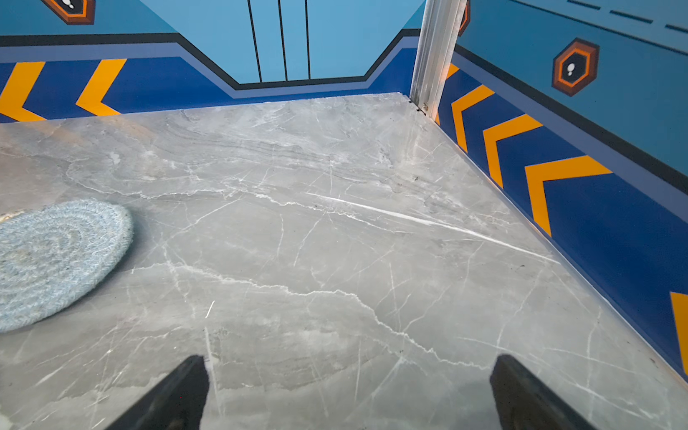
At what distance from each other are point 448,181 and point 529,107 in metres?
0.129

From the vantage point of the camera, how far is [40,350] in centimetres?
17.6

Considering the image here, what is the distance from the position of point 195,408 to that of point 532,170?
372 millimetres

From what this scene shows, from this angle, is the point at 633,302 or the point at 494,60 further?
the point at 494,60

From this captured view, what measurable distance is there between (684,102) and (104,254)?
0.431 meters

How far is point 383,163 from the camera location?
0.319 metres

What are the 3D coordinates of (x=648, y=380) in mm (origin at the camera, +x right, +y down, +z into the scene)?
(194, 99, 174)

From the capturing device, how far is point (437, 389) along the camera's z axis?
0.551 feet

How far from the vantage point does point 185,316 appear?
192 mm

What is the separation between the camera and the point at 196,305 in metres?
0.197

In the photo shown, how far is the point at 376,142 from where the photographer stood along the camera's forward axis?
34.8cm

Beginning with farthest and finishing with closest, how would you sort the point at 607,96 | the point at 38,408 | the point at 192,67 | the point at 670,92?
the point at 192,67 → the point at 607,96 → the point at 670,92 → the point at 38,408

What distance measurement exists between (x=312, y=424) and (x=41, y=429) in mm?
137

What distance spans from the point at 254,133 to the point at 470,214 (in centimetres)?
26.5

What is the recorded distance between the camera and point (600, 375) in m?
0.175

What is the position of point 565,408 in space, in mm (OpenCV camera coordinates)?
(55, 45, 68)

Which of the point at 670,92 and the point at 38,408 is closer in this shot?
the point at 38,408

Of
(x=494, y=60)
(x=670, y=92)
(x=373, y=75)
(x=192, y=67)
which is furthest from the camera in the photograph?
(x=373, y=75)

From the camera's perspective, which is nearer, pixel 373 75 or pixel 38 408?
pixel 38 408

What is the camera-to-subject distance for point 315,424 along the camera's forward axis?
0.510 ft

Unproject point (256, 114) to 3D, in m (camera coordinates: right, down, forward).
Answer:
(-0.117, -0.128, 0.382)

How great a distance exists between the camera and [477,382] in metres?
0.171

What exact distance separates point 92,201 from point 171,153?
9.3 cm
